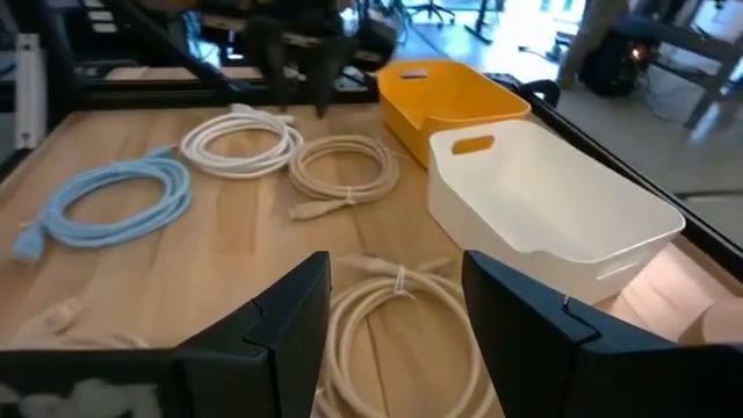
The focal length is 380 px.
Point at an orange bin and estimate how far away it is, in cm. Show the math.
Position in the image: (453, 98)
Edge pixels: (386, 126), (485, 77)
Span in pixels = √((485 - 386)² + (126 - 77)²) = 110 px
Physical span ≈ 16.0 cm
Depth = focal length · physical span / span in pixels = 380 · 16.0 / 110 = 55.3 cm
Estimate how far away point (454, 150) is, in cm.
41.3
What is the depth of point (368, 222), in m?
0.394
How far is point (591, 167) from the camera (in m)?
0.361
